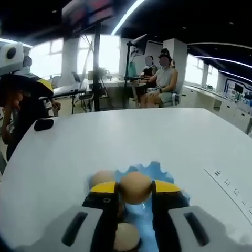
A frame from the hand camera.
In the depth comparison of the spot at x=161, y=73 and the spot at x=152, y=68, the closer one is the spot at x=161, y=73.
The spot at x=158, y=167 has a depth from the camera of 0.21 m.
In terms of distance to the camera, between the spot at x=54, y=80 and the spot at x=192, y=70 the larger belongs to the spot at x=192, y=70.
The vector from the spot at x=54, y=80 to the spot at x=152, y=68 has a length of 3.49 m.
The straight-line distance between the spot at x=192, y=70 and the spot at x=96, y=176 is 6.24 m.
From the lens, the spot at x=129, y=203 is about 0.10 m away.
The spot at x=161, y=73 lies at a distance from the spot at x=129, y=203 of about 2.05 m.
